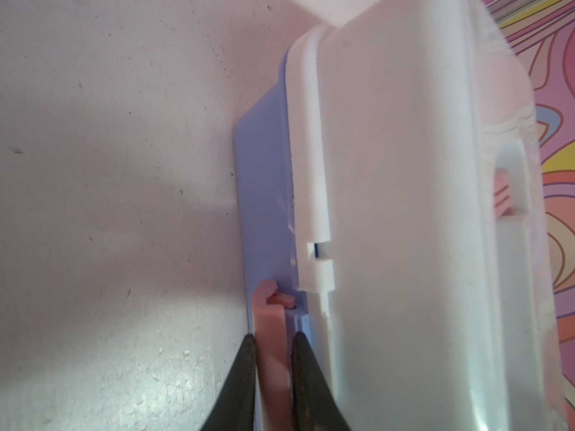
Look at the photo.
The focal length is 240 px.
**Question:** How far is pixel (139, 77) from where the picture was taken?
A) 23.7 in B) 11.0 in C) 51.1 in D) 5.1 in
**Answer:** D)

**Question:** Quick one: depth of pixel (429, 20)?
A) 2.9 in B) 5.8 in
**Answer:** A)

**Question:** i need the depth for pixel (310, 289)
A) 3.8 in B) 2.4 in
**Answer:** A)

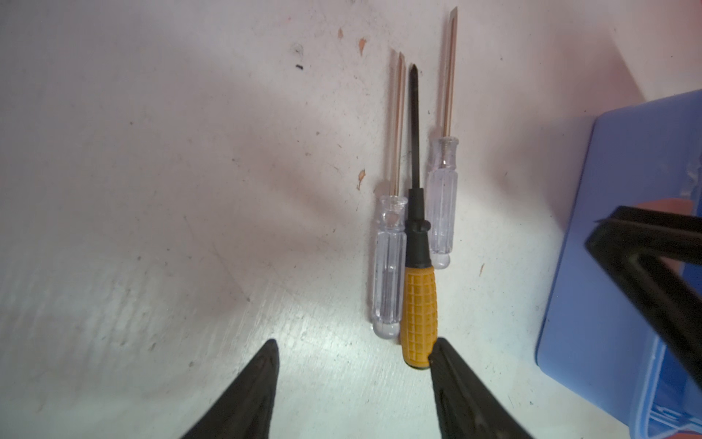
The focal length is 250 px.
**Question:** How far is pixel (70, 88) from where the picture was taken?
A) 3.2 in B) 1.7 in
**Answer:** A)

**Question:** Quick one: depth of pixel (556, 115)?
A) 1.8 in B) 0.8 in C) 3.9 in D) 8.5 in
**Answer:** D)

**Question:** i need the depth for pixel (399, 406)
A) 6.4 in B) 4.0 in
**Answer:** A)

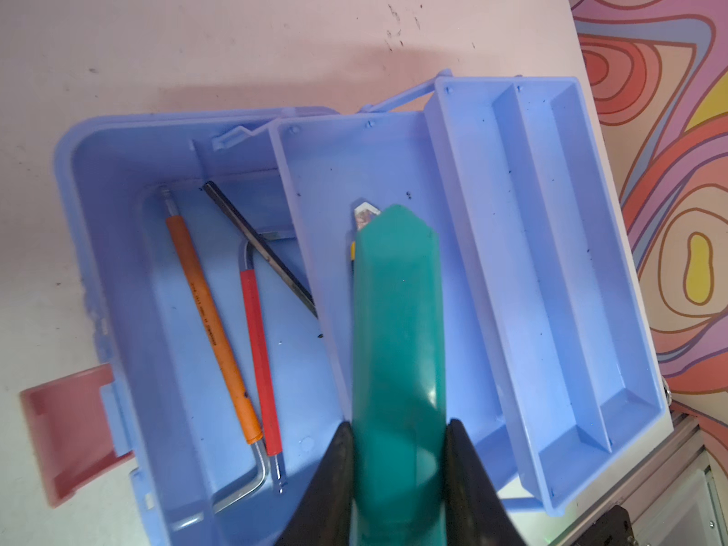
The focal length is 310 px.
**Question:** How far is pixel (82, 522) from where the picture was taken?
A) 8.1 in B) 4.6 in C) 2.6 in
**Answer:** A)

**Question:** Quick one: depth of pixel (571, 367)?
A) 4.8 in B) 3.1 in C) 2.0 in D) 7.4 in
**Answer:** D)

**Question:** i need the depth for pixel (650, 398)
A) 7.8 in B) 13.4 in
**Answer:** A)

